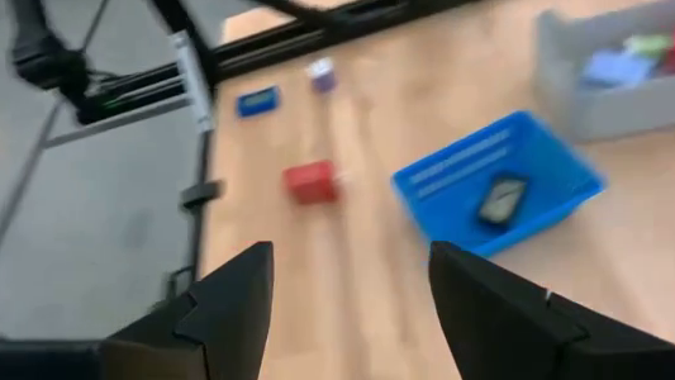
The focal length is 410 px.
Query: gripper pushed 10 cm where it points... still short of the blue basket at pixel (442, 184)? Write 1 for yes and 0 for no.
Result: 1
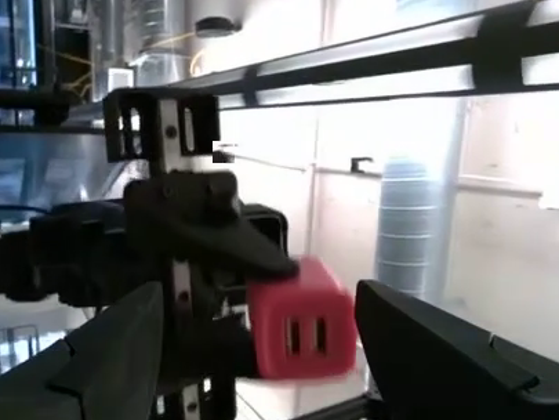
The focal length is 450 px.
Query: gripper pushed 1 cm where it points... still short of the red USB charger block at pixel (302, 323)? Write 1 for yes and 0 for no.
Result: 1
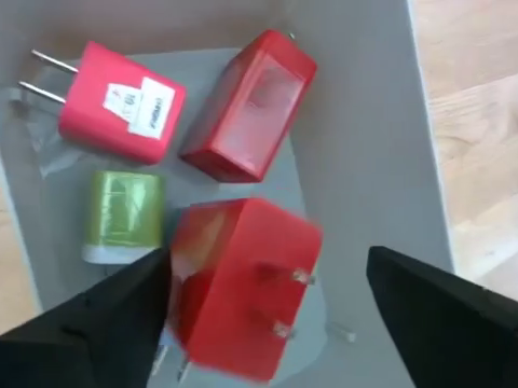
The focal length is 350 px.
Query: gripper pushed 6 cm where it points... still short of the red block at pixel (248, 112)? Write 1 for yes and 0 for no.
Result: 0
